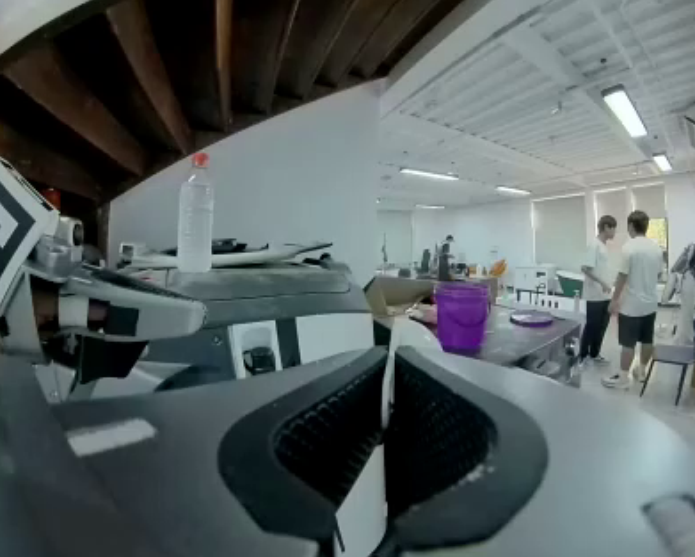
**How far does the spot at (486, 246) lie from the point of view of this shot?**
Relative to the camera, the spot at (486, 246) sits at a depth of 5.15 m.

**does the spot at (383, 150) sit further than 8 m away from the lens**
no

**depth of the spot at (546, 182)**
The distance from the camera to the spot at (546, 182) is 3.85 m.

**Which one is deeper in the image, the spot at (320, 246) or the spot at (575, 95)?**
Depth comparison of the spot at (575, 95) and the spot at (320, 246): the farther is the spot at (575, 95).

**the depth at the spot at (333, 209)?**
The spot at (333, 209) has a depth from the camera of 1.85 m.

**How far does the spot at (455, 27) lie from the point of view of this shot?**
From the viewpoint of this photo, the spot at (455, 27) is 1.00 m away.

